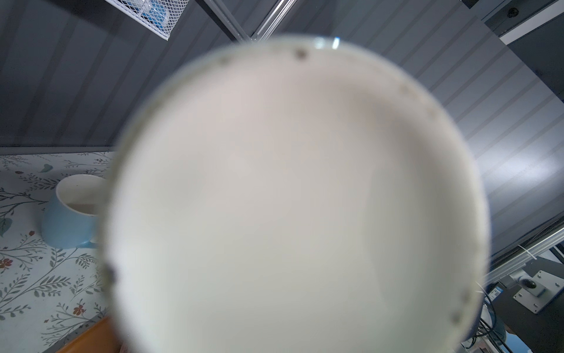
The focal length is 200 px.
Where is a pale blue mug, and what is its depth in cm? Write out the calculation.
Location: (70, 220)
Opposite edges: (64, 248), (78, 174)
Apparent size = √((78 - 64)² + (248 - 174)²) = 75 px
Physical size ≈ 12.1 cm
Depth = focal length × physical size / apparent size = 200 × 12.1 / 75 = 32.3 cm
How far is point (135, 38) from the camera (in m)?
0.415
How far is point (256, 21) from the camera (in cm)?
62.6
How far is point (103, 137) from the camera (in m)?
0.534
